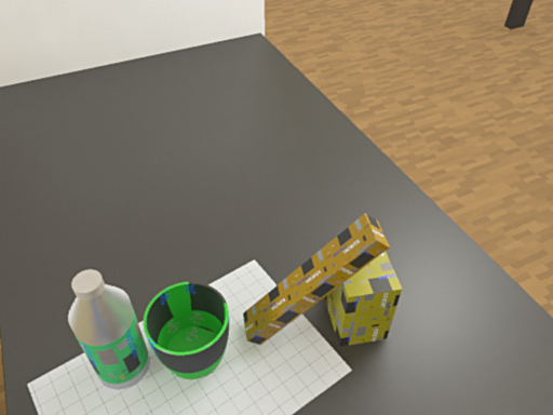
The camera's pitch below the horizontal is 44°.
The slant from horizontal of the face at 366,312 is 90°.
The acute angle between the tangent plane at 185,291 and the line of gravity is 2°.
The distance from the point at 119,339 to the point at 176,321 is 116 mm.
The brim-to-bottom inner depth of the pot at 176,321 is 80 mm.
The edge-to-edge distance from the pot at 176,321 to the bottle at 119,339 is 7 mm.
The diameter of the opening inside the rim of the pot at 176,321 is 95 mm.
